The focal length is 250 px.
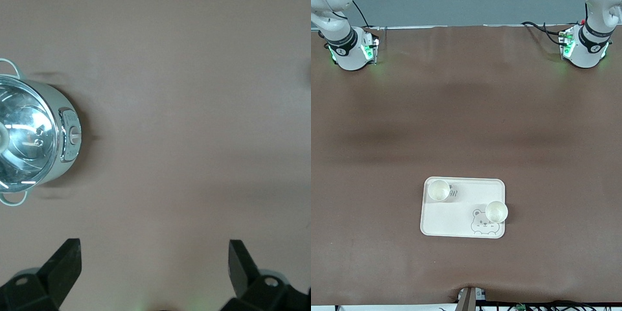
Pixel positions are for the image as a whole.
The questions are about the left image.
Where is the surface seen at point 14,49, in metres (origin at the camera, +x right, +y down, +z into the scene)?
(-0.348, -0.261, 0.639)

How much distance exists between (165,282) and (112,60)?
60.0cm

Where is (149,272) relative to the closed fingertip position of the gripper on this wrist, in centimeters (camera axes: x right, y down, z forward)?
(-1.6, 25.8, 52.3)

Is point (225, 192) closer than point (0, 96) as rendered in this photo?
No

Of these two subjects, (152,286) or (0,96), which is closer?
(0,96)

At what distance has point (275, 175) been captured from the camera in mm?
617

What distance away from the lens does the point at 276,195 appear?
24.54 inches

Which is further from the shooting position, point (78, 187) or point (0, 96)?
point (78, 187)

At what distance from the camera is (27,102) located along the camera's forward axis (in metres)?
0.582

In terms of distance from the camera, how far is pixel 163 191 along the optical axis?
0.652 meters

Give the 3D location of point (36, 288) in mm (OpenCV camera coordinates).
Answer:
(-49, 55, 105)

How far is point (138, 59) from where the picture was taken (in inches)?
24.13

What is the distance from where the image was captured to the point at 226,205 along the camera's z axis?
0.640 m

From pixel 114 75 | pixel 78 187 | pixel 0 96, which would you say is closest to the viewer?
pixel 0 96

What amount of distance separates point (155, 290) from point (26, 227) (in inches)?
15.60

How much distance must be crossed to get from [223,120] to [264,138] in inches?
4.44

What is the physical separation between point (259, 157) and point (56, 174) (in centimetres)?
48.6

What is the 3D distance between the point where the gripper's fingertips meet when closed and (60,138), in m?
0.422

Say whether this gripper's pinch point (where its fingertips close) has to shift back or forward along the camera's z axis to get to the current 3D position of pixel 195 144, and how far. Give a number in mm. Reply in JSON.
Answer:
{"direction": "forward", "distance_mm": 463}

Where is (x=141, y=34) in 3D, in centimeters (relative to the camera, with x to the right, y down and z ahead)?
(-3.3, -28.9, 60.4)

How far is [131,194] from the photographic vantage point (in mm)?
661

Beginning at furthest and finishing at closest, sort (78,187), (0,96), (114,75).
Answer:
(78,187), (114,75), (0,96)

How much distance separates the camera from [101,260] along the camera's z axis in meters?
0.696

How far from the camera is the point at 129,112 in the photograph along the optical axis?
633 mm

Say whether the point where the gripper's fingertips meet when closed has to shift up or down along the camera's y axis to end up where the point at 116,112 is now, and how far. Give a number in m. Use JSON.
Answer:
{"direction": "up", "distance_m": 0.170}

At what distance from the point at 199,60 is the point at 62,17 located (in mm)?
348
